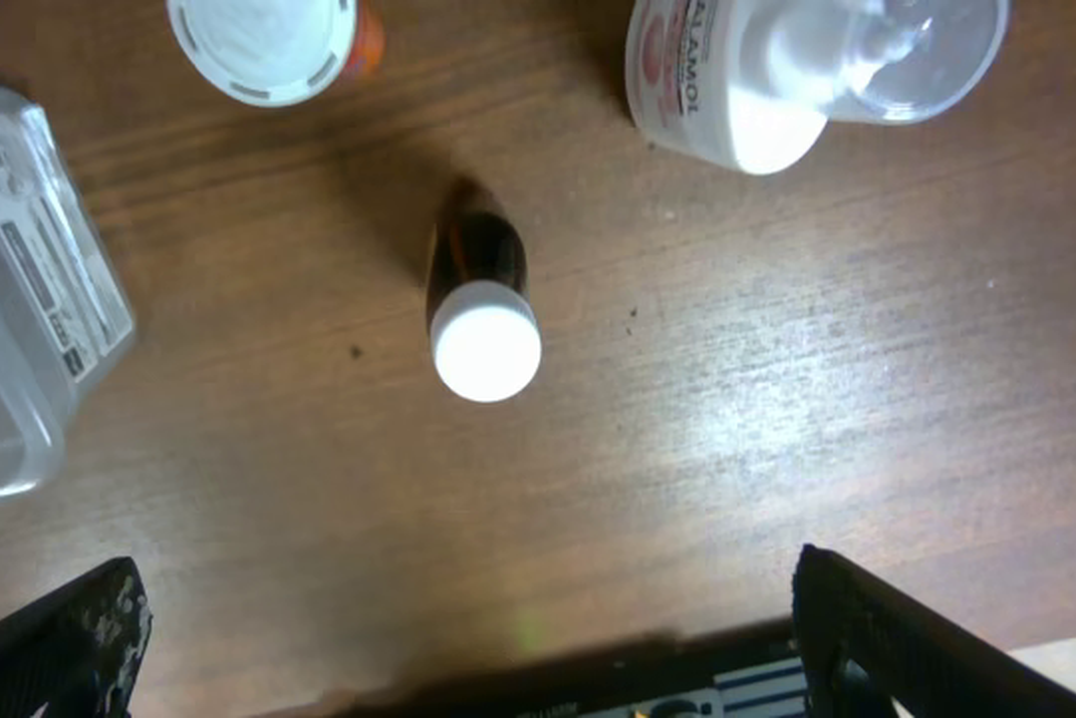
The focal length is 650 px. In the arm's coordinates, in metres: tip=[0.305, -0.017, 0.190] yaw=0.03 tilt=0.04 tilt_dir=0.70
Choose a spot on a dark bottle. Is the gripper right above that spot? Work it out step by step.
Dark bottle: at (483, 328)
Where the gripper would land: (435, 362)
Error right in the image ~ 0.012 m
Error up in the image ~ 0.010 m
Image right, in the arm's axes = (cos(yaw), sin(yaw)) = (cos(0.03), sin(0.03)) = (1.000, 0.030)
Image up, in the arm's axes = (-sin(yaw), cos(yaw)) = (-0.030, 1.000)
Move = error right * image right + error up * image up = 0.012 * (1.000, 0.030) + 0.010 * (-0.030, 1.000) = (0.012, 0.010) m
Goal = tip + move = (0.305, -0.017) + (0.012, 0.010) = (0.317, -0.007) m
Distance to move = sqrt(0.012**2 + 0.010**2) = 0.016 m
Lined up (within 0.02 m)? 0.016 < 0.02, so yes
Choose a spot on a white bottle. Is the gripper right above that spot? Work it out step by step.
White bottle: at (750, 68)
Where the gripper would land: (435, 362)
Error right in the image ~ 0.076 m
Error up in the image ~ 0.073 m
Image right, in the arm's axes = (cos(yaw), sin(yaw)) = (cos(0.03), sin(0.03)) = (1.000, 0.030)
Image up, in the arm's axes = (-sin(yaw), cos(yaw)) = (-0.030, 1.000)
Move = error right * image right + error up * image up = 0.076 * (1.000, 0.030) + 0.073 * (-0.030, 1.000) = (0.074, 0.075) m
Goal = tip + move = (0.305, -0.017) + (0.074, 0.075) = (0.379, 0.058) m
Distance to move = sqrt(0.074**2 + 0.075**2) = 0.105 m
Lined up (within 0.02 m)? 0.105 >= 0.02, so no
